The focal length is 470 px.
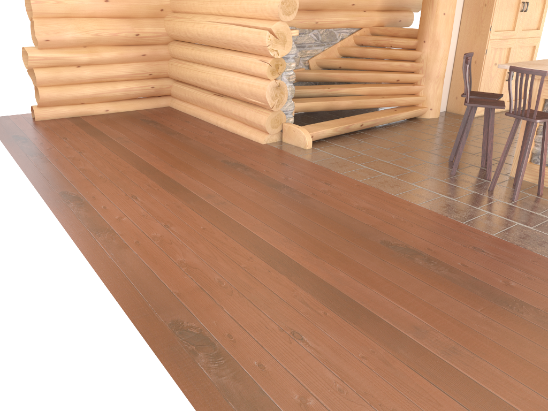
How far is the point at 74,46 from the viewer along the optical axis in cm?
769

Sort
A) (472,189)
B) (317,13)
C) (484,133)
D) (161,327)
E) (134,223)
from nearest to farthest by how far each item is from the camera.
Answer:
1. (161,327)
2. (134,223)
3. (472,189)
4. (484,133)
5. (317,13)

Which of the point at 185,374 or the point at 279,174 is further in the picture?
the point at 279,174

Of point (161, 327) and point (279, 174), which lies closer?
point (161, 327)

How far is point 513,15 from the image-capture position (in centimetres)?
830

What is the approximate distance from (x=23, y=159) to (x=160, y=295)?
371cm

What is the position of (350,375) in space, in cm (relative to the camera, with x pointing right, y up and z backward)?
(42, -93, -259)

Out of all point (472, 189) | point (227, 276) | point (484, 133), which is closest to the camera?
point (227, 276)

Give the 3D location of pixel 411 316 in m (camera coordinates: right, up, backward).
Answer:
(0.90, -0.72, -3.10)

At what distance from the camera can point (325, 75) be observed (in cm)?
805

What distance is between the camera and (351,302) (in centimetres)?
323

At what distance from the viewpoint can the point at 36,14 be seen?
23.7ft

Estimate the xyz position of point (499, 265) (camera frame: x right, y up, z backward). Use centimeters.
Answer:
(176, -47, -371)

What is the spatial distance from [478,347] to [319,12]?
22.0ft

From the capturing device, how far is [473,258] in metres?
3.81

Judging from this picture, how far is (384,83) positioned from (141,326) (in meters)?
6.75

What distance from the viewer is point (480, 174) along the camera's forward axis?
5.68 meters

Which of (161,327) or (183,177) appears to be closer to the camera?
(161,327)

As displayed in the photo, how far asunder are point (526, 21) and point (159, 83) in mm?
6778

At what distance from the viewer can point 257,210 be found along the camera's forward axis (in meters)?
4.61

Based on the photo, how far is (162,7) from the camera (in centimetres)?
828

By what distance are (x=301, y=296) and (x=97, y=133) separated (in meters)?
5.04

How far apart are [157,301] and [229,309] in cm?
49
